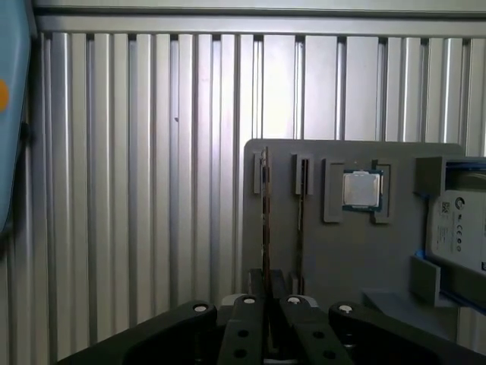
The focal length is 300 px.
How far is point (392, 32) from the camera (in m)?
0.280
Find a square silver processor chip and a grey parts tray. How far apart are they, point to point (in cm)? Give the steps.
Square silver processor chip: pixel (361, 185), depth ~ 27.0 cm
Grey parts tray: pixel (357, 252), depth ~ 28.2 cm
Offset across the image ~ 6.3 cm
Depth offset = 28.2 - 27.0 = 1.2 cm
Total distance = sqrt(offset across the image**2 + depth offset**2) = sqrt(6.3**2 + 1.2**2) = 6.4 cm
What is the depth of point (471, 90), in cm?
28.3
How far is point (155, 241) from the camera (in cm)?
28.9
